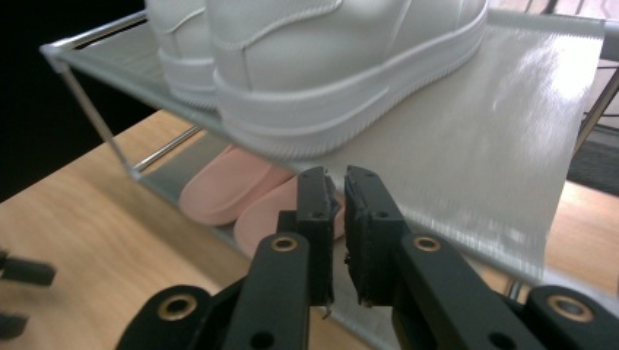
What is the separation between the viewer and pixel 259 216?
34.5cm

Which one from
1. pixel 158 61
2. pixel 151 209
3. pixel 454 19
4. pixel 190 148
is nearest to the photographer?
pixel 454 19

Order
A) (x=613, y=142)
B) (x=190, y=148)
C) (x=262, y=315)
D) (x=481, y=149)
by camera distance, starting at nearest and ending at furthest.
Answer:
(x=262, y=315), (x=481, y=149), (x=190, y=148), (x=613, y=142)

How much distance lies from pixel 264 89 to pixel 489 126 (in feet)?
0.432

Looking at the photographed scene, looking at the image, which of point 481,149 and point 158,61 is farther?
point 158,61

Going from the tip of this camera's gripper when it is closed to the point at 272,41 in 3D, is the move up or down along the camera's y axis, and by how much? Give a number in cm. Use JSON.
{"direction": "up", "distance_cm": 6.6}

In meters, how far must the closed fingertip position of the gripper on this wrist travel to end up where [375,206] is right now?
0.031

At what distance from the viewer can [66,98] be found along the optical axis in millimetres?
880

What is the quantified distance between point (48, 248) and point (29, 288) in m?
0.051

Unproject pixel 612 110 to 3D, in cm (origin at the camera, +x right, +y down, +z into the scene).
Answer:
(137.5, -29.2, 142.9)

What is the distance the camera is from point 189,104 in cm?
21.8

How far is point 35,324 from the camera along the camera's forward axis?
1.044 feet

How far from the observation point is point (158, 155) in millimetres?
478

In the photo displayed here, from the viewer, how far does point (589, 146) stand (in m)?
1.290

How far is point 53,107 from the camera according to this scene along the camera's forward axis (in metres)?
0.866

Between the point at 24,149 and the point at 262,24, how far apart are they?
40.73 inches

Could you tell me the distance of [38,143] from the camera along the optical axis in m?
0.868

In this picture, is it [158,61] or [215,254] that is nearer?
[158,61]

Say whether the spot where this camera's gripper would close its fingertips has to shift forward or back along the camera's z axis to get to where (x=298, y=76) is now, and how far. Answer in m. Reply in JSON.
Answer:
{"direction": "forward", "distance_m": 0.039}

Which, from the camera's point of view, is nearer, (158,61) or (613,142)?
(158,61)

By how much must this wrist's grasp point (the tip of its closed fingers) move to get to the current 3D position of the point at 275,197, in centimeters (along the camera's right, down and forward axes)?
(-4.7, 2.0, 25.1)

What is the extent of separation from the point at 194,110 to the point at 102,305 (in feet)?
0.824

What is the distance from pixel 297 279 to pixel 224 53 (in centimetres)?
12.4

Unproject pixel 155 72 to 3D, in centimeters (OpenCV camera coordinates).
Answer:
(-13.4, -9.0, 27.6)

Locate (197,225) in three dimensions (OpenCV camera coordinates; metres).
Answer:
(-0.135, 0.062, 0.387)

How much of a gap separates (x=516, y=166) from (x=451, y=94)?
0.072m

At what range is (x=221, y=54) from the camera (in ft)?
0.498
